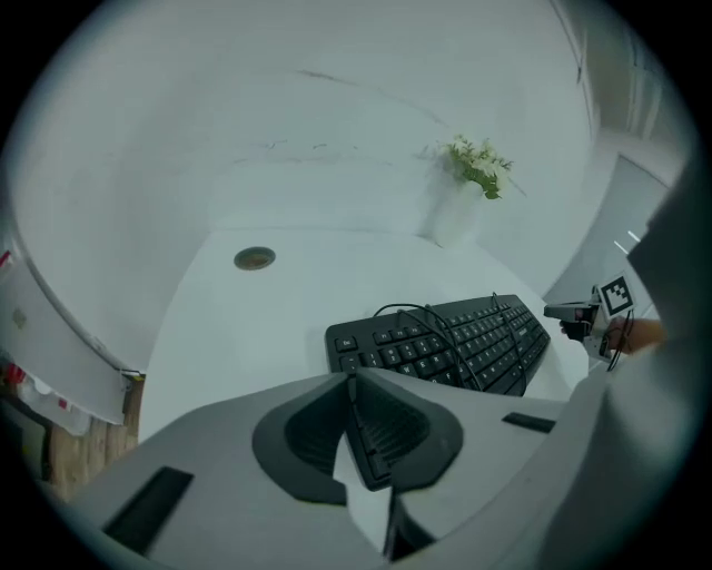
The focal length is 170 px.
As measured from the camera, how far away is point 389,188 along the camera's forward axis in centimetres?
37.2

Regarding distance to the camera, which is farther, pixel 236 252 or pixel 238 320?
pixel 236 252

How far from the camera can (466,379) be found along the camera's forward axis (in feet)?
0.487

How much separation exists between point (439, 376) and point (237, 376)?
19.5 cm

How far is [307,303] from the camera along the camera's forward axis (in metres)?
0.208

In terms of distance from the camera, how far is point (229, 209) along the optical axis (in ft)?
0.921

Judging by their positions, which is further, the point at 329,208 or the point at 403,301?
the point at 329,208

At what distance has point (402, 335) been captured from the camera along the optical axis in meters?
0.176

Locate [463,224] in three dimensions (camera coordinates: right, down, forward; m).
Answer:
(0.304, -0.174, 0.418)

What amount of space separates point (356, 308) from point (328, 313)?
0.125ft

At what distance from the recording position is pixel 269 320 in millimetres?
176

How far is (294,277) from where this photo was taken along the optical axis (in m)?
0.239

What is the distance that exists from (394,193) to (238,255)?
370 millimetres

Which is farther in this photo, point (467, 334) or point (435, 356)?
point (467, 334)

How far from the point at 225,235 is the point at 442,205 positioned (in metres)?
0.570

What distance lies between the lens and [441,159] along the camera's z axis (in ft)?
1.153

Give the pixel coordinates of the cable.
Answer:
[442, 322]

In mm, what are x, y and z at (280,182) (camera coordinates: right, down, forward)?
(-152, -206, 287)
